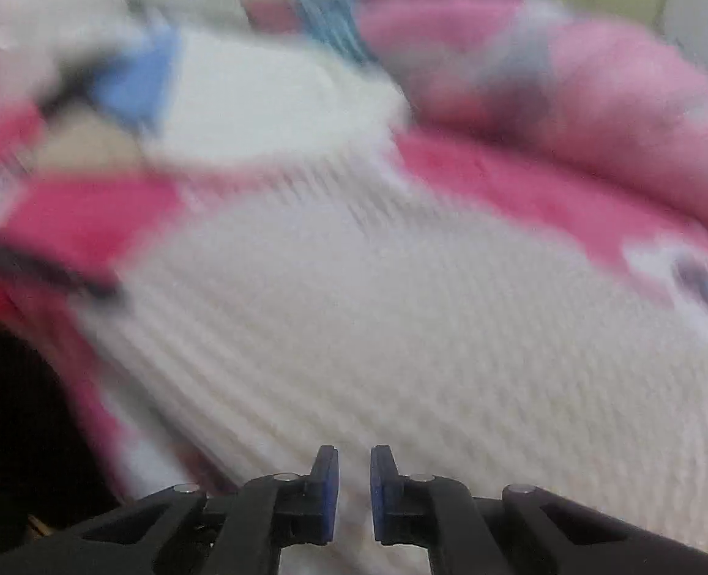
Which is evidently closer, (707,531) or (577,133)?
(707,531)

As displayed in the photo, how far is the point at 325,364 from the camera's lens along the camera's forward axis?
0.715ft

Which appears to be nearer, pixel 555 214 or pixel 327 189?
pixel 327 189

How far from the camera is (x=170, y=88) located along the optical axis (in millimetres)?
460

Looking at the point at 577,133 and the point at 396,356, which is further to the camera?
the point at 577,133

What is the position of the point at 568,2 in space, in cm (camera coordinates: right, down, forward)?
(97.5, -137.0, 165.7)

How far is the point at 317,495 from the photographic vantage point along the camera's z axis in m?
0.09

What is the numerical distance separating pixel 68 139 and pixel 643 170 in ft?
2.54

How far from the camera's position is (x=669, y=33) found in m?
1.66

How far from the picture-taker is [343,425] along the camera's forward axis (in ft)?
0.62

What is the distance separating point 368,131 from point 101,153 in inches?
13.06

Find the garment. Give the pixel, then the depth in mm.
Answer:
[453,356], 231 mm

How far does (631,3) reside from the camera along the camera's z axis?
150.7 centimetres

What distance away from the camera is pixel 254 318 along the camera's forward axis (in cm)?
24.2

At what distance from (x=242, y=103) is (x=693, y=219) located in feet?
2.24

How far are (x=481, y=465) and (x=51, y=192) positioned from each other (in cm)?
43.6

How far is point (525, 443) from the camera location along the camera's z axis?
18.7 centimetres

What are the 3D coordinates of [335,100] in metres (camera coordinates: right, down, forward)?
(-0.027, -0.268, 0.613)
